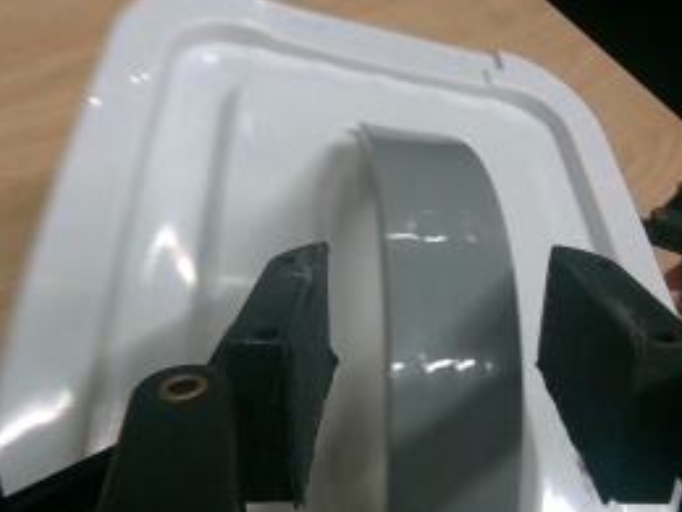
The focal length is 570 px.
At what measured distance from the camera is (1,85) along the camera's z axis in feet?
1.05

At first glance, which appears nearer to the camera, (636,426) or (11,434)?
(636,426)

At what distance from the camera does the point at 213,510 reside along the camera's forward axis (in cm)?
5.2

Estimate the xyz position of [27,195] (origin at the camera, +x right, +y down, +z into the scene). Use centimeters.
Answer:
(-15.0, -2.9, 28.7)

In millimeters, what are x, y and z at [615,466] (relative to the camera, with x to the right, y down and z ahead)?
(38, 29, 75)

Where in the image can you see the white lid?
(156, 195)

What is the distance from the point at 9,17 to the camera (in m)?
0.35

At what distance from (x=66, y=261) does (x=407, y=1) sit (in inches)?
16.40

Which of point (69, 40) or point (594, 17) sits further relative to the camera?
point (594, 17)

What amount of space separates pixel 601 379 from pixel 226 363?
53 millimetres

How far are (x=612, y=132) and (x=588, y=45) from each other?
118mm

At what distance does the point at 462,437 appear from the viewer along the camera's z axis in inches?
3.61

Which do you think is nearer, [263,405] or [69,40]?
[263,405]

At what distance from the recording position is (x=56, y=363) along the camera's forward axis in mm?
118

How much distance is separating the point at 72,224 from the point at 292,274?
79 mm

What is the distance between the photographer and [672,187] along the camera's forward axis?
0.43m

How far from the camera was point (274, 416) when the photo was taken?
0.07 meters

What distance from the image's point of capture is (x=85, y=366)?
121 mm
